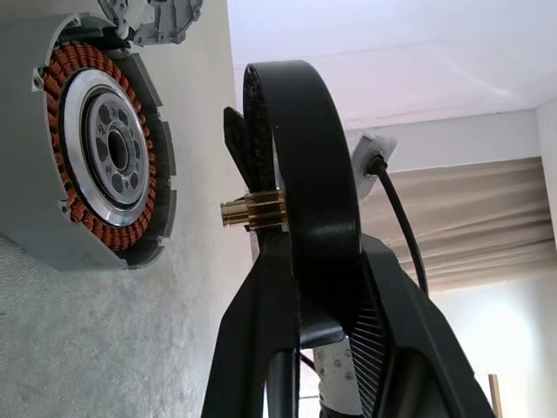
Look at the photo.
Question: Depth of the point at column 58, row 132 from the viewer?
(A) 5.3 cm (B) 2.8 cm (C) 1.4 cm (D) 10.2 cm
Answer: (D) 10.2 cm

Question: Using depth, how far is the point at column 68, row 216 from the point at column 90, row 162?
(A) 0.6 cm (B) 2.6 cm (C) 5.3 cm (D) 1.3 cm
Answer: (B) 2.6 cm

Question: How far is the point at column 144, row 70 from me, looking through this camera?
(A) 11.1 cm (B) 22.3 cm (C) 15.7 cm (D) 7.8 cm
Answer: (C) 15.7 cm

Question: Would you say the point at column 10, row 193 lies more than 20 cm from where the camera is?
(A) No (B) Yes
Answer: (A) No

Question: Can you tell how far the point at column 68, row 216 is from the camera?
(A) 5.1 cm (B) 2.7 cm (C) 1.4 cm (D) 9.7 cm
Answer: (D) 9.7 cm

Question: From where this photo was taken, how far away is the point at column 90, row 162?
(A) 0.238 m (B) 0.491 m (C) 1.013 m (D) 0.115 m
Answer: (D) 0.115 m

